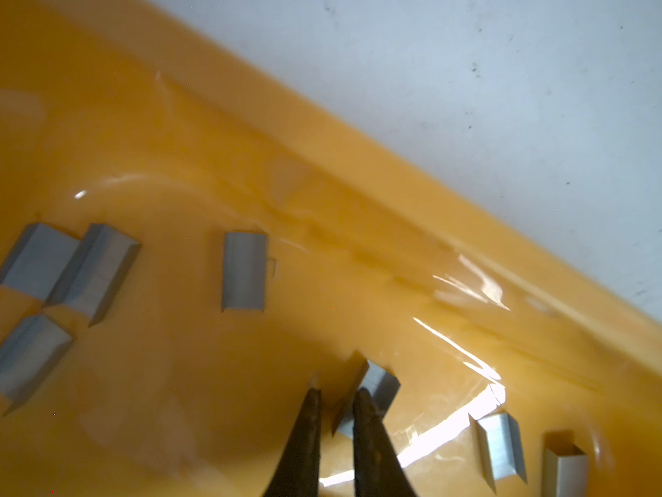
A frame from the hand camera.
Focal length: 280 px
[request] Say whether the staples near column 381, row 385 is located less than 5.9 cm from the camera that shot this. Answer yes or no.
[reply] no
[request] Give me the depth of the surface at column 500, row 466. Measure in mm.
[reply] 100 mm
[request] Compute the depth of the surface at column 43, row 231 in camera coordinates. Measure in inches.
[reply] 3.3 in
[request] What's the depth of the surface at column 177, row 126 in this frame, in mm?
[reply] 90 mm
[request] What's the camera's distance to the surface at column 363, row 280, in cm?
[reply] 9.4 cm
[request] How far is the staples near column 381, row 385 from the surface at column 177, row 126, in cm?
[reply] 10.5 cm
